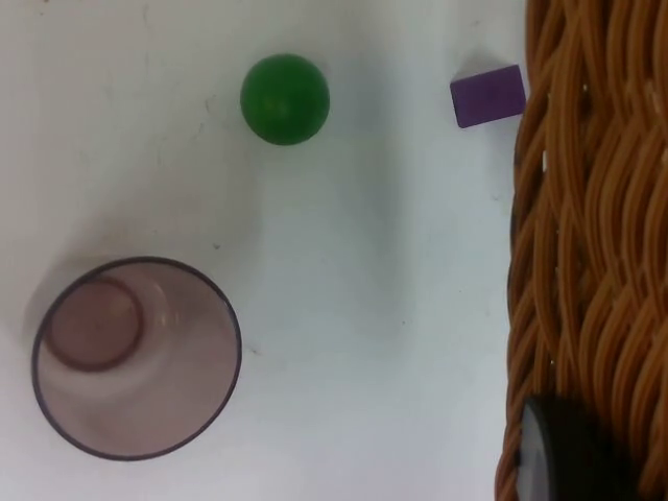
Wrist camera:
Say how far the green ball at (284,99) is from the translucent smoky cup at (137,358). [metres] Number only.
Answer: 0.145
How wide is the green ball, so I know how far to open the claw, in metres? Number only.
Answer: 0.044
